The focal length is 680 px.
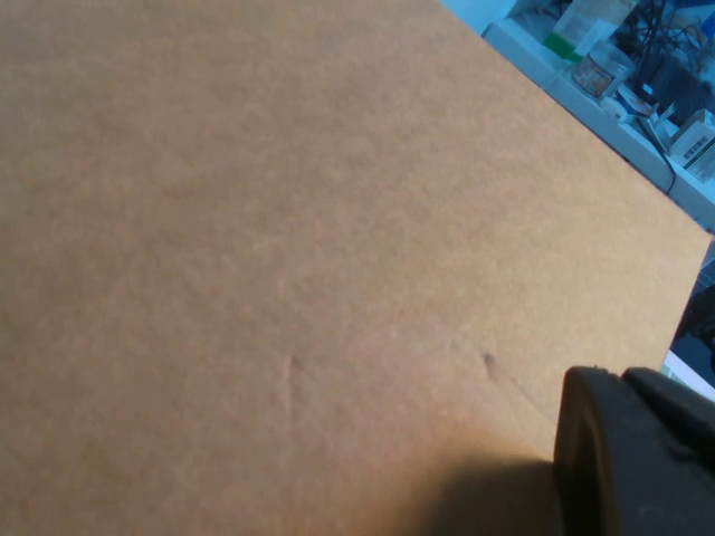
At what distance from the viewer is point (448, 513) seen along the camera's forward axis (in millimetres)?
239

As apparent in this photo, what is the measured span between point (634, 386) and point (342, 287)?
0.594 ft

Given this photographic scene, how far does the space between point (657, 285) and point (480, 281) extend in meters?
0.13

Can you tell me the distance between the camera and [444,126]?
39.2 cm

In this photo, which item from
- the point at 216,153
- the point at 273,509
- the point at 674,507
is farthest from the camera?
the point at 216,153

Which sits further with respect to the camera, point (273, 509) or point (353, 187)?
point (353, 187)

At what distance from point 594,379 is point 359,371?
0.15m

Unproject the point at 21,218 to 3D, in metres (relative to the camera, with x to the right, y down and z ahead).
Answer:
(-0.117, -0.019, 0.237)

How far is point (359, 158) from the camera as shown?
340mm

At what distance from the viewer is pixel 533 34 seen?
53.13 inches

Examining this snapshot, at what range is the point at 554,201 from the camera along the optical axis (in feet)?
1.28

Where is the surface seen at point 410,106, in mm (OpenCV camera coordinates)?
(29, -96, 390)

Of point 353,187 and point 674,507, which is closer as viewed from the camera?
point 674,507

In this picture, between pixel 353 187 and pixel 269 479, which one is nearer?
pixel 269 479

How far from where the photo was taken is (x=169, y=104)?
0.30 meters

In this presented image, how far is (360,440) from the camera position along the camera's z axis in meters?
0.24

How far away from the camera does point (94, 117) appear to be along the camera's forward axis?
28.0cm

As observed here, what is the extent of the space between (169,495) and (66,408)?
0.132ft

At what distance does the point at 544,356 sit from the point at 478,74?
222 millimetres

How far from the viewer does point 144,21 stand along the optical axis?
0.33 meters

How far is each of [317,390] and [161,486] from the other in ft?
0.21

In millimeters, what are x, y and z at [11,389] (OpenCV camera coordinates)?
(-102, 34, 201)

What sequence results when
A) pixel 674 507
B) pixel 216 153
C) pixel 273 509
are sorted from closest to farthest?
pixel 674 507 → pixel 273 509 → pixel 216 153
